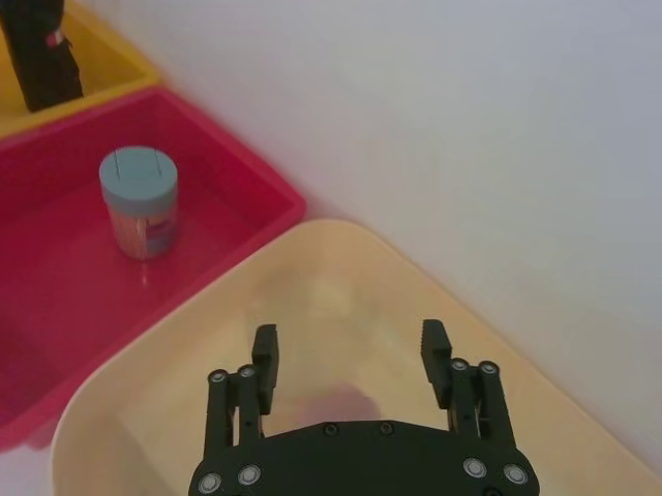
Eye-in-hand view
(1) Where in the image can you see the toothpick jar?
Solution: (139,202)
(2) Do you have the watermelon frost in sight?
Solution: nope
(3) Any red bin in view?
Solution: yep
